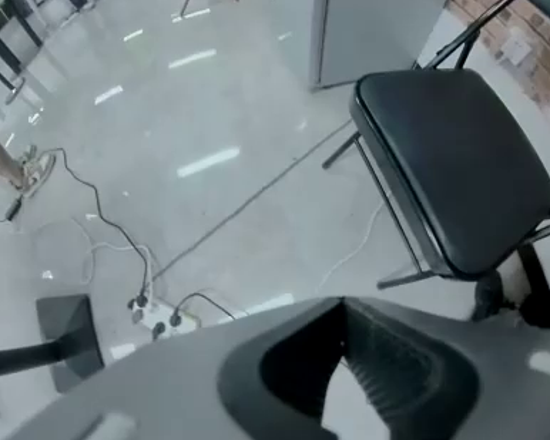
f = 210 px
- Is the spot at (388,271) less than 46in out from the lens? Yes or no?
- Yes.
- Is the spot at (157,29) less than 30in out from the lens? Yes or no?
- No.
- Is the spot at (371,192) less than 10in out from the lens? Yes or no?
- No.
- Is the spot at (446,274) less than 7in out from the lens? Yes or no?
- No.
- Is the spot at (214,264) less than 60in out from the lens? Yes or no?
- Yes.
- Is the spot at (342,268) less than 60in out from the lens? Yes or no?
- Yes.
